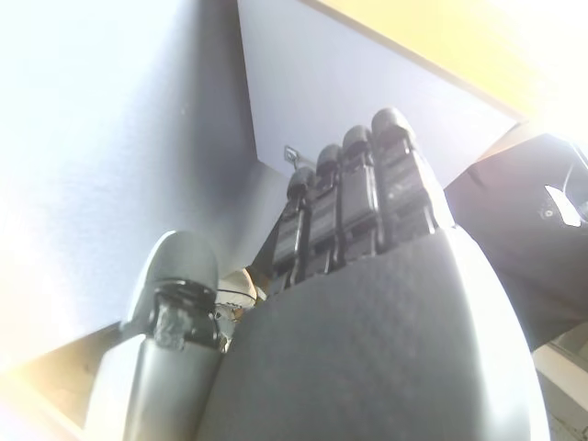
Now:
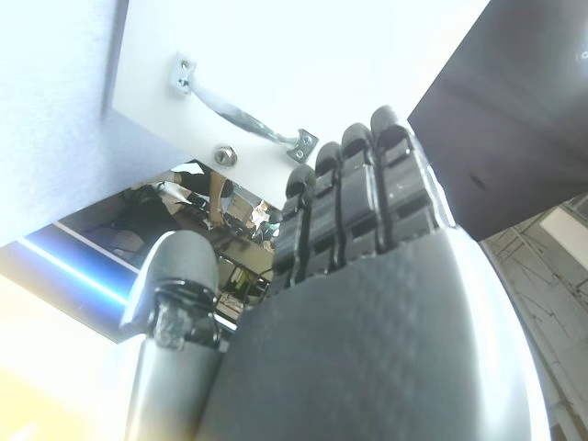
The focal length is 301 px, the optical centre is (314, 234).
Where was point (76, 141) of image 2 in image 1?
[45, 284]
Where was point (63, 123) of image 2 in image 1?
[35, 266]
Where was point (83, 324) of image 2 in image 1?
out of view
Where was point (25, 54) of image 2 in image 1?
[13, 199]
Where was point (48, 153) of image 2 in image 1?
[6, 298]
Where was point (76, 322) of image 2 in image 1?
out of view
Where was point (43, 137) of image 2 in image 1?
[6, 281]
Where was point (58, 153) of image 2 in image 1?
[18, 298]
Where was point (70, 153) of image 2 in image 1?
[32, 298]
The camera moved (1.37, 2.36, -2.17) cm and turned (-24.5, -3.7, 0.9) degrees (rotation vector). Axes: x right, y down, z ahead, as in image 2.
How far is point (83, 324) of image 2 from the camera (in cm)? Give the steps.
Match in image 1: out of view, so can't triangulate
Depth ≈ 51.4 cm
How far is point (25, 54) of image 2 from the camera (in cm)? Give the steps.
Match in image 1: (13, 199)
Lens distortion: too large to triangulate
Depth ≈ 20.4 cm
